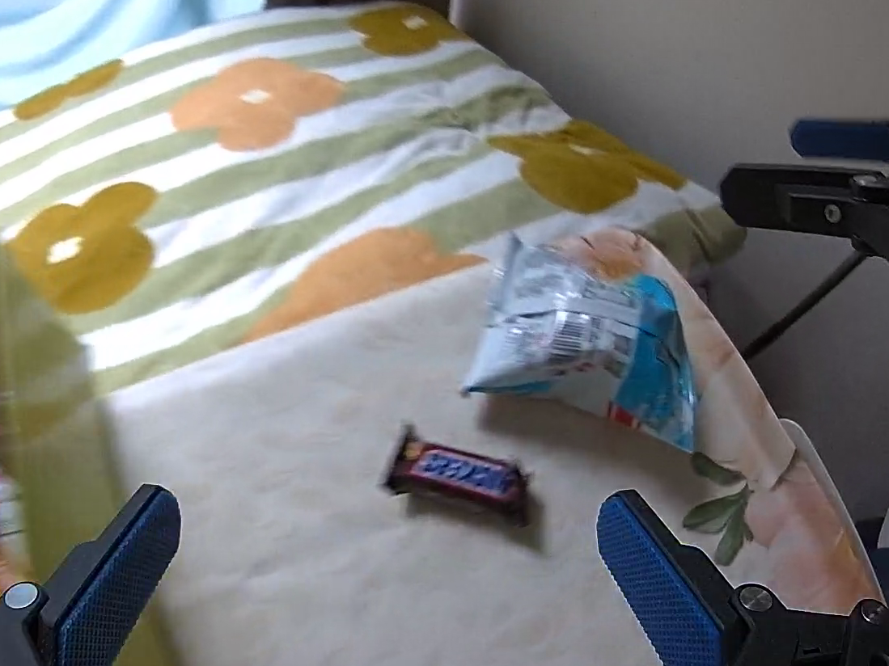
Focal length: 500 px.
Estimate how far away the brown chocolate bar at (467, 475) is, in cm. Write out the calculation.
True size ≈ 7.3 cm
Edge pixels: (392, 457), (528, 491)
Size in pixels = sqrt((528 - 392)^2 + (491 - 457)^2) = 140 px
Depth = focal length * true size / size in pixels = 500 * 7.3 / 140 = 26.1 cm
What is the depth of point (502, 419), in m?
0.282
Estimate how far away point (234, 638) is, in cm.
21.5
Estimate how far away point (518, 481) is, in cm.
24.8
